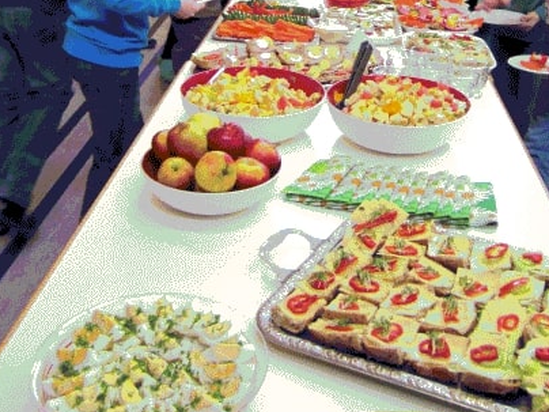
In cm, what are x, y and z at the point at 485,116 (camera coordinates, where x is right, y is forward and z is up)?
(59, 220, 25)

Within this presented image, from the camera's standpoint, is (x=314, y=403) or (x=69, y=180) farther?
(x=69, y=180)

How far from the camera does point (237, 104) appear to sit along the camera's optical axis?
1.97m

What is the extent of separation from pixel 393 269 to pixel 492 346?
0.87ft

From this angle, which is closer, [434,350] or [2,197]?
[434,350]

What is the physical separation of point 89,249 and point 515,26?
235 centimetres

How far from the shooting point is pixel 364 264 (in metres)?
1.37

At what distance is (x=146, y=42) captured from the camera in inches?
118

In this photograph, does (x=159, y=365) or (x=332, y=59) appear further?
(x=332, y=59)

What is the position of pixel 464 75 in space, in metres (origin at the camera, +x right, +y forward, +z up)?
(0.58, 2.39, 0.40)

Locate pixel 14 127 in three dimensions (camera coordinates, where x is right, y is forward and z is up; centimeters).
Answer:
(-106, 334, 32)

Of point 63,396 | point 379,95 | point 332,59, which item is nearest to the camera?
point 63,396

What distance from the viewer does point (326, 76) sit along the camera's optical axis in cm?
231

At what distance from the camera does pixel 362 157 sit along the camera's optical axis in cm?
193

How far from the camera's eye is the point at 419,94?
206 cm

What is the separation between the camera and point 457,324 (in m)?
1.20

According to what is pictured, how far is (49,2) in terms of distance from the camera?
3106 millimetres

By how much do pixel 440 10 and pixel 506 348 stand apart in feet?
7.29

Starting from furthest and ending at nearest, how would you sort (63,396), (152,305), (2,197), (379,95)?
(2,197) > (379,95) > (152,305) > (63,396)

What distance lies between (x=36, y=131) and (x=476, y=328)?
2.54 metres

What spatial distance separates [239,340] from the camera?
116cm

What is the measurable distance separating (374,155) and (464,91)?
0.54 metres

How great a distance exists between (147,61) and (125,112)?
2573mm
